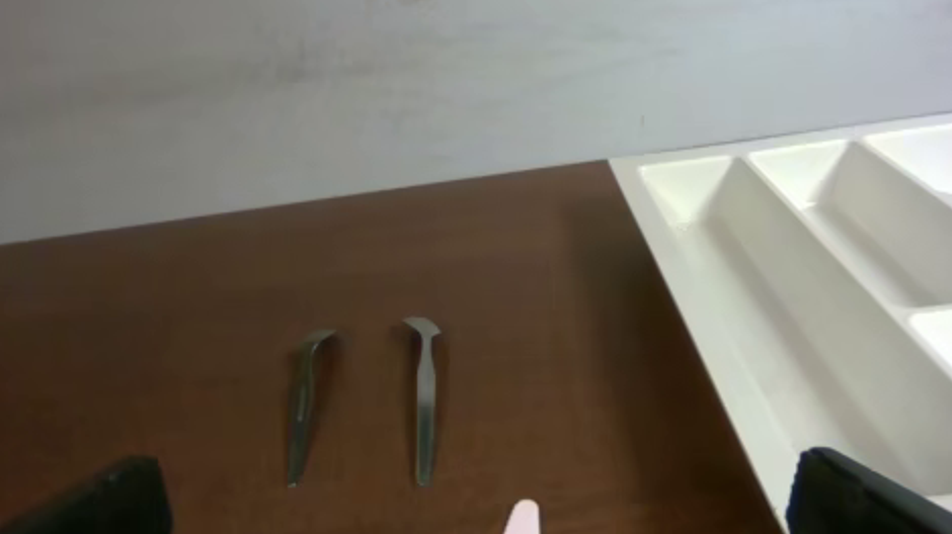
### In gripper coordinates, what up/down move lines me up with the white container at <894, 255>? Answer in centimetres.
10.9 cm down

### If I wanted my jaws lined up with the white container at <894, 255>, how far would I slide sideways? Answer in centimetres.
25.7 cm to the right

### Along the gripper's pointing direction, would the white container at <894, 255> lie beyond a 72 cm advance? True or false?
false

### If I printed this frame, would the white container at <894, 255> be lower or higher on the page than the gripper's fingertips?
higher

